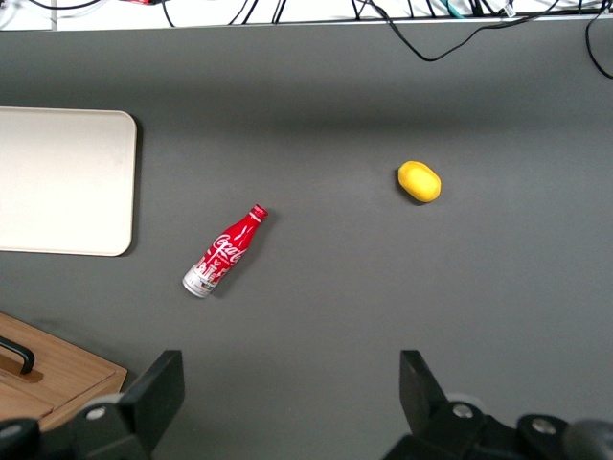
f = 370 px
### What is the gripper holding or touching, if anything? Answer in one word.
Nothing

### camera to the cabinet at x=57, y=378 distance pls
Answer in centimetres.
Approx. 58 cm

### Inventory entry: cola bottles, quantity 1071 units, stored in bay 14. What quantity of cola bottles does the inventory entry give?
1071 units

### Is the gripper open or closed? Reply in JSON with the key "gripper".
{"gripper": "open"}

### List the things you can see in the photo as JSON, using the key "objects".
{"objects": ["red and white Coca-Cola bottle", "yellow lemon-shaped object", "pale flat tray", "wooden box or cabinet with a black handle", "black cables", "black gripper fingers", "grey table surface"]}

